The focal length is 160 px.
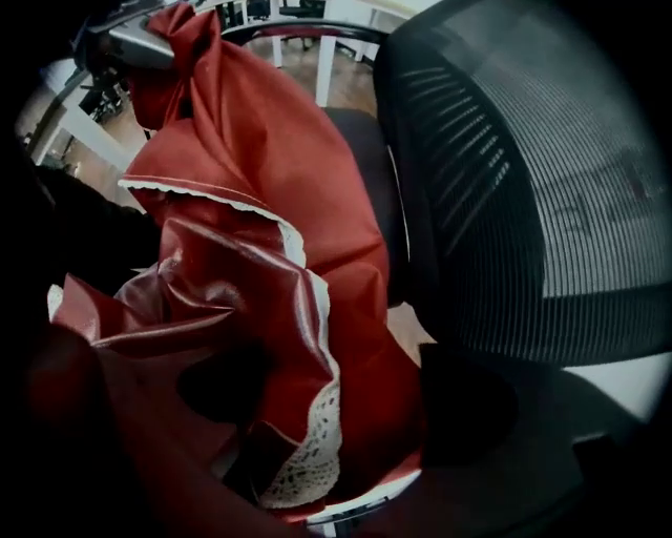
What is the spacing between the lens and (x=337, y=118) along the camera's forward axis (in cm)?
31.1

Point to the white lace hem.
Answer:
(306, 447)
